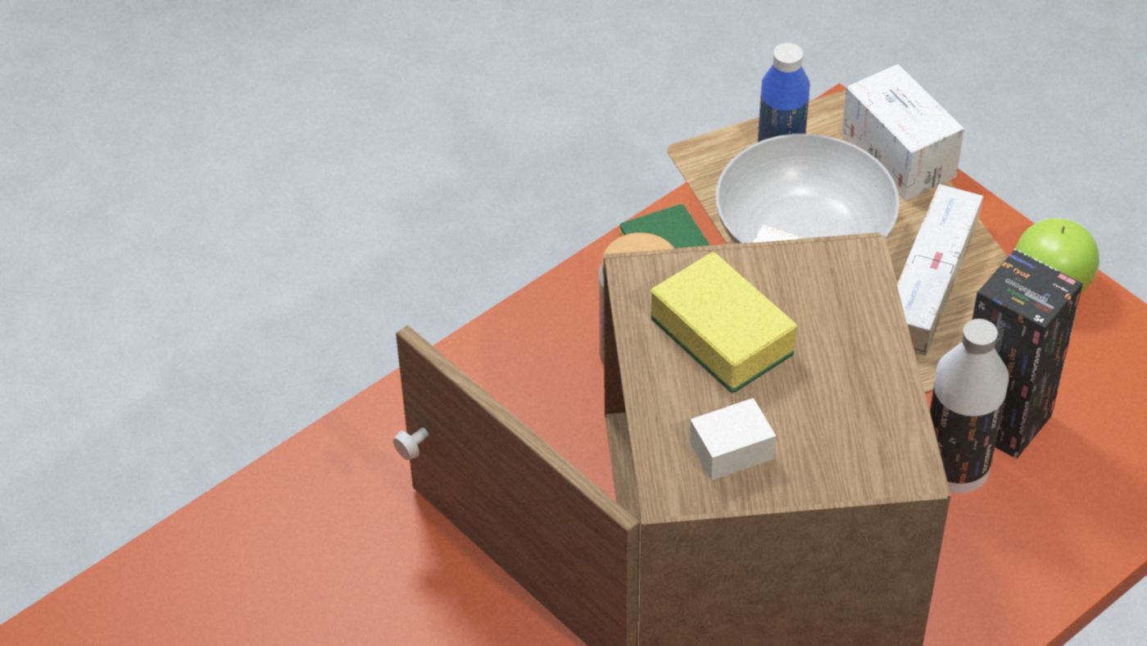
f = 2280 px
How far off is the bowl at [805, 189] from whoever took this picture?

2.40 metres.

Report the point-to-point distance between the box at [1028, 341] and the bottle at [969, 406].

0.08 metres.

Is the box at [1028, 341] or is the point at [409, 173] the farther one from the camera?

The point at [409, 173].

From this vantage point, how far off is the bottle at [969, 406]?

2.05 metres.

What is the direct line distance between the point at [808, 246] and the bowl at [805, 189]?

0.36 metres.

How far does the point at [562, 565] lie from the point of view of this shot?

1.98 metres.

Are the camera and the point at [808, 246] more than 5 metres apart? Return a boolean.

False

